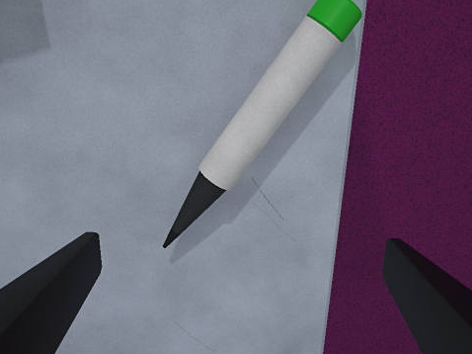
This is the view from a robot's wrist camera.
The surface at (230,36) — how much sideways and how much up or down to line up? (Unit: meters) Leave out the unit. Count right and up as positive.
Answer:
[-0.006, 0.062]
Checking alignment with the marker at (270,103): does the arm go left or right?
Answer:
right
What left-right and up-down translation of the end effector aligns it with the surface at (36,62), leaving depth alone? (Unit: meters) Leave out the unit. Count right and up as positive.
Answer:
[-0.088, 0.051]
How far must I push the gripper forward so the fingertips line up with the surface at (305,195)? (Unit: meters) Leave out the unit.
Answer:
0.076
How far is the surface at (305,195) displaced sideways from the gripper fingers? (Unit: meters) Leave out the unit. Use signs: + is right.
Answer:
0.029
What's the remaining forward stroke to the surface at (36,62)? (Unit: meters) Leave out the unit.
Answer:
0.072
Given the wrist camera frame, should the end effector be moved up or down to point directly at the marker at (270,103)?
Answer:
up
